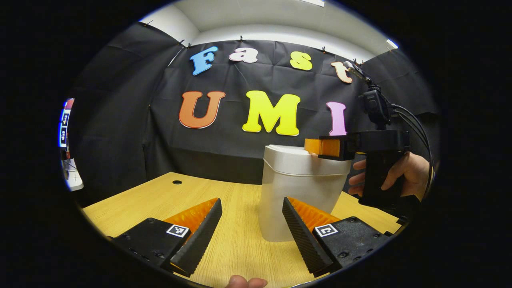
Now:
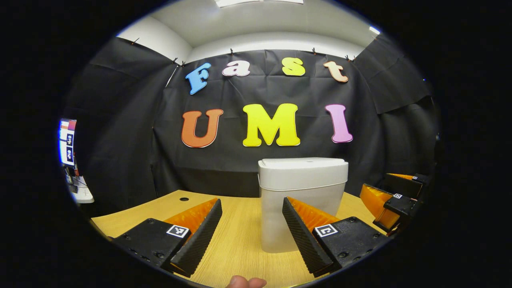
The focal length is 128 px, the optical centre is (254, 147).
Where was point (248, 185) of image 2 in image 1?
[244, 171]
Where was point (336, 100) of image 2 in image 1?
[338, 99]
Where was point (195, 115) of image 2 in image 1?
[195, 96]
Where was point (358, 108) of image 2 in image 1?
[357, 109]
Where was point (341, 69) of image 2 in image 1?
[347, 70]
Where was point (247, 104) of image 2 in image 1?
[251, 90]
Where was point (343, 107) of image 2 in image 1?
[343, 106]
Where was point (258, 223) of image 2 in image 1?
[255, 209]
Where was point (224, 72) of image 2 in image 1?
[231, 56]
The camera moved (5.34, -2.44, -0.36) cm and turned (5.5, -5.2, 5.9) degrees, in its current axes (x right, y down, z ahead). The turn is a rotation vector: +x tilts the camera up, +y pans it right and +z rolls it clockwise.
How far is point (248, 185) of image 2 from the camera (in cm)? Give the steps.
In image 1: (244, 171)
Lens distortion: too large to triangulate
Depth ≈ 65.9 cm
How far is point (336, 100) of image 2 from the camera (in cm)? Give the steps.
In image 1: (338, 99)
Lens distortion: too large to triangulate
Depth ≈ 68.4 cm
